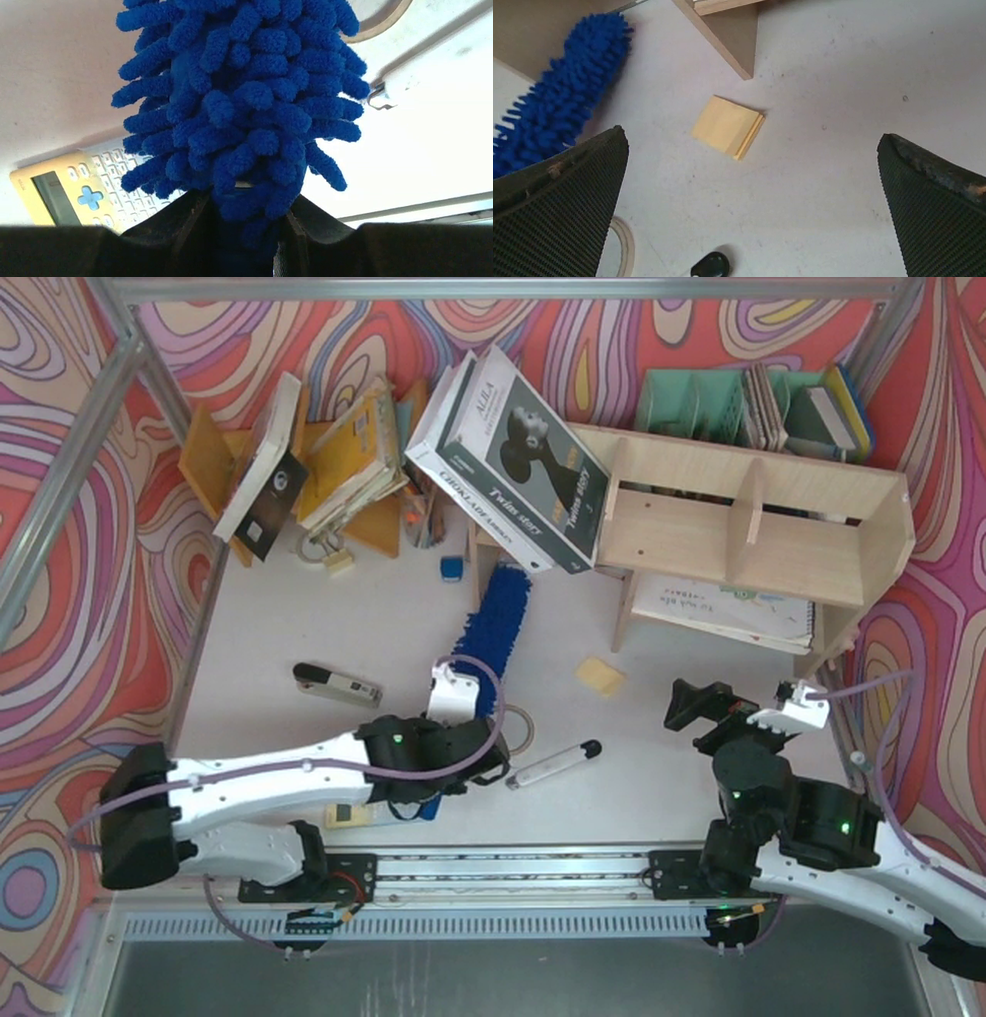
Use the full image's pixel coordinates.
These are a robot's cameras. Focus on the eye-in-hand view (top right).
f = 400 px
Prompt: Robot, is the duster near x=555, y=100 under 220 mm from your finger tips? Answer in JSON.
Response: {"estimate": false}

